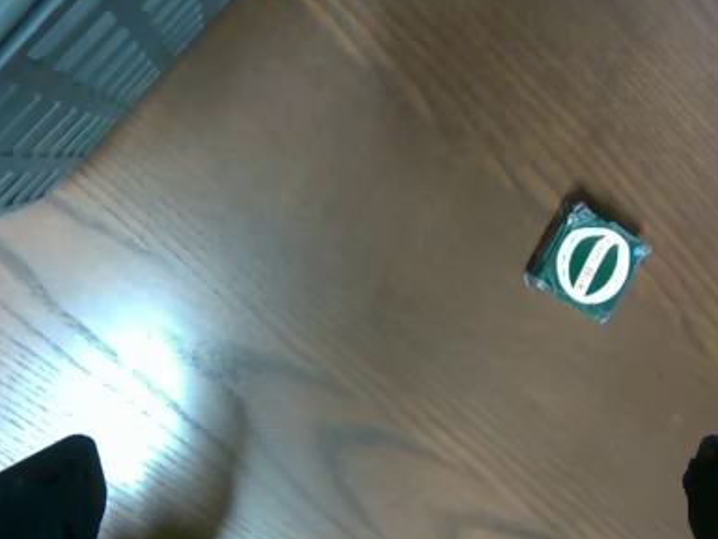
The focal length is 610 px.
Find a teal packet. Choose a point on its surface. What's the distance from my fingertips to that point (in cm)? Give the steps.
Where the fingertips would meet: at (384, 472), depth ≈ 9.5 cm
Teal packet: at (586, 258), depth ≈ 41.2 cm
Ahead = object depth − fingertip depth = 41.2 − 9.5 = 31.7 cm
Right of the fingertips ≈ 13.5 cm
Down from the fingertips ≈ -3.4 cm
Distance = √(ahead² + right² + down²) = √(31.7² + 13.5² + (-3.4)²) = 34.6 cm
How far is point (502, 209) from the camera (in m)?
0.428
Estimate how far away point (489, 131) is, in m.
0.421
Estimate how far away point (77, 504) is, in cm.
9.0
